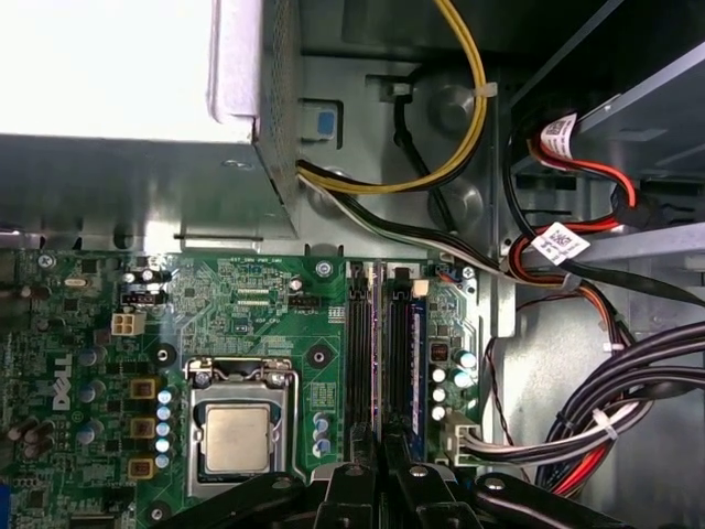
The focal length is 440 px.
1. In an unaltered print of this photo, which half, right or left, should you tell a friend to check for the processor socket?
Left
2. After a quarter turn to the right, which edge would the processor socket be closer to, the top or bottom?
Top
